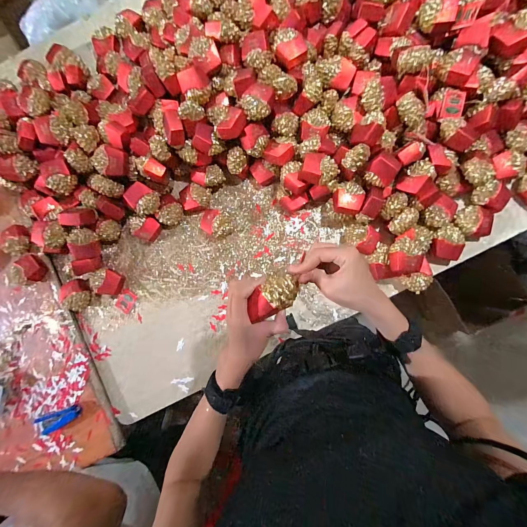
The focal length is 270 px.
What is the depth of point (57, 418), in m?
0.692
